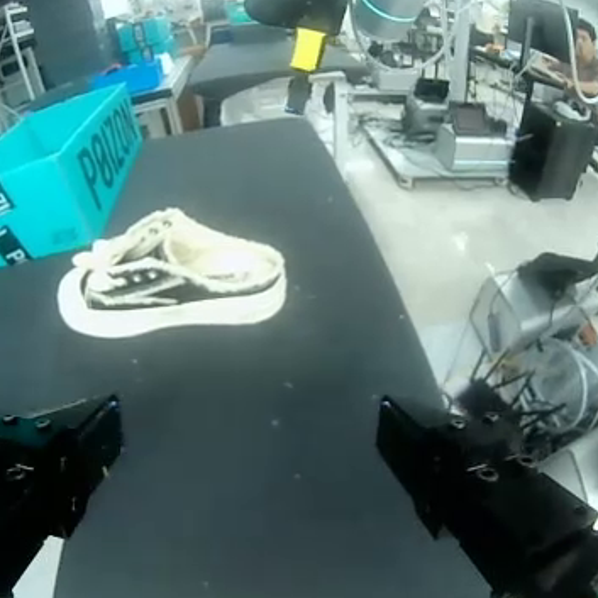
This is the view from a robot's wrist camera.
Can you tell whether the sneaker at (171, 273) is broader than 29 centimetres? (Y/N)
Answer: N
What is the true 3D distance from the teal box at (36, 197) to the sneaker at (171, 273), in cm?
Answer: 28.7 centimetres
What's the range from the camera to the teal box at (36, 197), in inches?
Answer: 17.1 inches
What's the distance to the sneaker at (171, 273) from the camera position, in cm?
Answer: 30.9 centimetres
